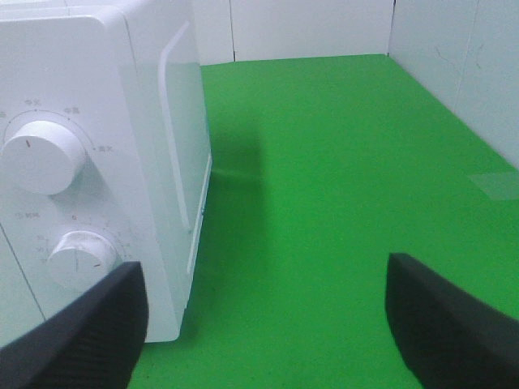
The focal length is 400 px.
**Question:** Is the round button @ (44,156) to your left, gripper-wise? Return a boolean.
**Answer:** True

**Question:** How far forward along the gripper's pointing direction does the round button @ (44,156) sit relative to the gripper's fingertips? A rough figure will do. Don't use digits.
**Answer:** Ten centimetres

